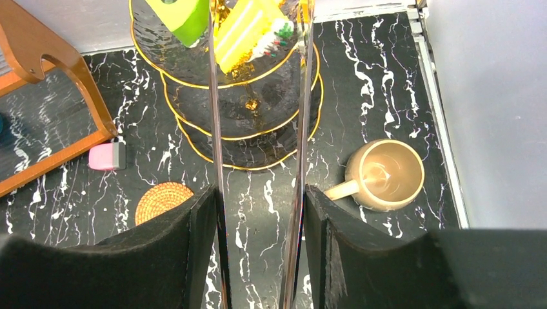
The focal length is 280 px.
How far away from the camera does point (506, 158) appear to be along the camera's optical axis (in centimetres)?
36.9

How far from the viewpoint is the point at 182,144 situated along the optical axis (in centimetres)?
47.2

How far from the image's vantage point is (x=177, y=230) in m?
0.085

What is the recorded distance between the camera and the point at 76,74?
1.460 ft

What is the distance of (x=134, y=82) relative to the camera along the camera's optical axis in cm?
49.8

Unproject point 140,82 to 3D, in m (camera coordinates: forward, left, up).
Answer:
(0.497, 0.238, 0.134)

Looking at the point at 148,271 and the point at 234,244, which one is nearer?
the point at 148,271

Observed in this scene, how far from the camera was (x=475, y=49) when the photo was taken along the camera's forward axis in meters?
0.403

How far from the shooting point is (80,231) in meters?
0.451

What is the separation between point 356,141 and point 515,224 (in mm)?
238

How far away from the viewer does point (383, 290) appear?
0.049 m

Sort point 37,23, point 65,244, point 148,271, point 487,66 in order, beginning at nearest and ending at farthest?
point 148,271
point 487,66
point 37,23
point 65,244

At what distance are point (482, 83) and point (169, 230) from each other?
0.472m

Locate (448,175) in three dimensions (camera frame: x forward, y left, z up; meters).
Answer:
(0.449, -0.282, -0.029)

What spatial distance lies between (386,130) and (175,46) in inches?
14.09

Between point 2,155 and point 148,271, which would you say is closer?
point 148,271

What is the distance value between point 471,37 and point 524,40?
92 mm
